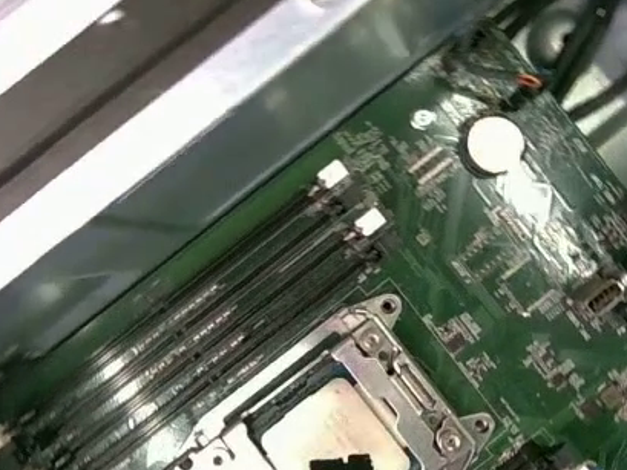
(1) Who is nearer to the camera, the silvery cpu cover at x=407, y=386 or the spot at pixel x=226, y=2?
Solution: That's the spot at pixel x=226, y=2.
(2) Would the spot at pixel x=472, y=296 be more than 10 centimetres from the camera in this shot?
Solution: Yes
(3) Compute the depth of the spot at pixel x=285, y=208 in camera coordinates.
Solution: It's about 22 centimetres away.
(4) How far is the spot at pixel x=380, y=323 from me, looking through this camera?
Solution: It's about 22 centimetres away.
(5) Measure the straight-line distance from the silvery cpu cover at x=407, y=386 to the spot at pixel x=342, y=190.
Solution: Around 7 centimetres, point to point.
